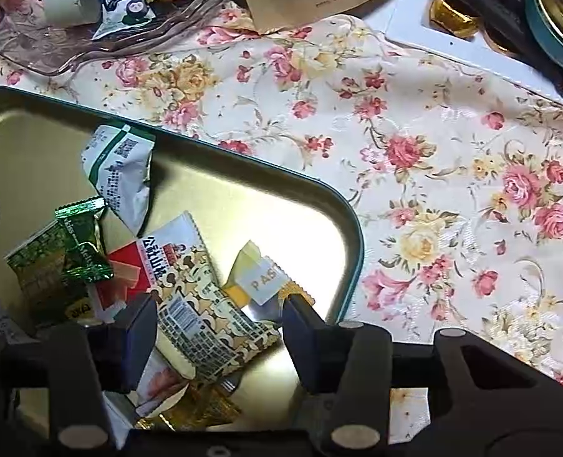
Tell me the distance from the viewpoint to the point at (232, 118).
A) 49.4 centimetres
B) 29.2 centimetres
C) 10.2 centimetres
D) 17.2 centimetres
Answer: B)
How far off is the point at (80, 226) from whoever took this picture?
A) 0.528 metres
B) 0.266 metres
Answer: B)
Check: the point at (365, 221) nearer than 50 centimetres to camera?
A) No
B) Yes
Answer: B)
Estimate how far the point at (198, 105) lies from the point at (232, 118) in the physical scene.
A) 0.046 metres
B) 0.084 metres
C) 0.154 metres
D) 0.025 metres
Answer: D)
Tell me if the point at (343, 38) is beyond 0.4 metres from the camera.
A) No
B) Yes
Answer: A)
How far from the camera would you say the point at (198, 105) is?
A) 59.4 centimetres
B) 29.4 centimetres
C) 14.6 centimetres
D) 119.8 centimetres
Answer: B)
